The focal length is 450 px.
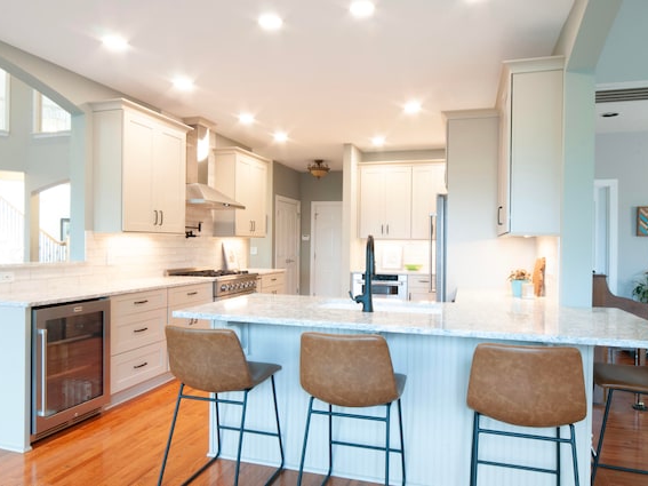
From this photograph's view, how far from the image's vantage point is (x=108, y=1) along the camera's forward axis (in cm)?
269

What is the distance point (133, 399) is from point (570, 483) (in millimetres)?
3132

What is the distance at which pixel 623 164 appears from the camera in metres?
5.35

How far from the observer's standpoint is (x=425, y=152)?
6522mm

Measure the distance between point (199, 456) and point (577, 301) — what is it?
247 cm

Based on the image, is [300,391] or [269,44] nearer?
[300,391]

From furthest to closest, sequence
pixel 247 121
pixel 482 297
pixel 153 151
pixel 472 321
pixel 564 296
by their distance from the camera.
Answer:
1. pixel 247 121
2. pixel 153 151
3. pixel 482 297
4. pixel 564 296
5. pixel 472 321

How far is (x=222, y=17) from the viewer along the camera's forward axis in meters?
2.84

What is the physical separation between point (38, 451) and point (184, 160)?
2.90m

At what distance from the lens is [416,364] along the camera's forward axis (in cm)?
232

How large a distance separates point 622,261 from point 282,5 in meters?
4.96

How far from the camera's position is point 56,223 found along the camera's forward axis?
823cm

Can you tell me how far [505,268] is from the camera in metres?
4.28

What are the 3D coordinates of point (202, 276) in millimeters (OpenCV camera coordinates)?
(-1290, 353, 4780)

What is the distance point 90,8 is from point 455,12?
88.0 inches

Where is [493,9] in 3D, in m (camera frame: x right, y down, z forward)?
(1.02, -1.40, 2.67)

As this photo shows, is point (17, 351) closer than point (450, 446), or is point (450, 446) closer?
point (450, 446)

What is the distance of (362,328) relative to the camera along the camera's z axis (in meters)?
2.09

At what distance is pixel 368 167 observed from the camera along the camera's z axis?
6.55 metres

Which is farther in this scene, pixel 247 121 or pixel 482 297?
pixel 247 121

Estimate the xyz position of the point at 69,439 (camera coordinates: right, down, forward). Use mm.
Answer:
(-1636, 1263, 2895)

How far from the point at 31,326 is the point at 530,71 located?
3.54 metres

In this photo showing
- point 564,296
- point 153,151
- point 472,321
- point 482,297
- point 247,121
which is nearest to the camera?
point 472,321
